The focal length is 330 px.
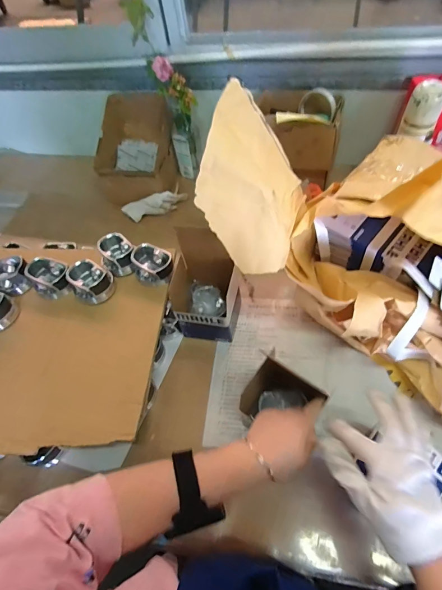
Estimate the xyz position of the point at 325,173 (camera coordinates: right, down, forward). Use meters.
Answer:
(0.235, -0.268, 0.736)

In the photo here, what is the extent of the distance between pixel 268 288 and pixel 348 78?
0.50 meters

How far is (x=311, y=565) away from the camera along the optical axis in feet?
1.36

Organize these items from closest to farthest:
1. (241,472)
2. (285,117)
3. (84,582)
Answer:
(84,582) < (241,472) < (285,117)

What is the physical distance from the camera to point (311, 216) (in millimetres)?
513

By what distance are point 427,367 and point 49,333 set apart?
2.122ft

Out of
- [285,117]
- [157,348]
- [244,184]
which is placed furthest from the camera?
[285,117]

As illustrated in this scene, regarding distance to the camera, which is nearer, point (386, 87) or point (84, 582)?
point (84, 582)

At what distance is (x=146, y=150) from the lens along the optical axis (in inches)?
35.31

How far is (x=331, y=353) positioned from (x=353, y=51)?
646 mm

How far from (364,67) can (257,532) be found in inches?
35.85

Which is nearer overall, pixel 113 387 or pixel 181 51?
pixel 113 387

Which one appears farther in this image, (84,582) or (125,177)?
(125,177)

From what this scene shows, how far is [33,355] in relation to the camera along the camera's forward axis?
0.57 m

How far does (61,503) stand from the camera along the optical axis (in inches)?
11.33

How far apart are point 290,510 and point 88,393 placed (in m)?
0.35

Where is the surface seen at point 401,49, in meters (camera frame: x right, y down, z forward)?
(0.373, -0.500, 0.680)

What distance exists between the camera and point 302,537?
17.07 inches

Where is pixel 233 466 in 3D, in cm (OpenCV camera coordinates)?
(1.3, 18.2, 33.3)

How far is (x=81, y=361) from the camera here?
0.56m

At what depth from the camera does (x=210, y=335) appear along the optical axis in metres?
0.62

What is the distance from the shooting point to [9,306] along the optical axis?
60.5 centimetres

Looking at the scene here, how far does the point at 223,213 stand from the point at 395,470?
1.152 ft
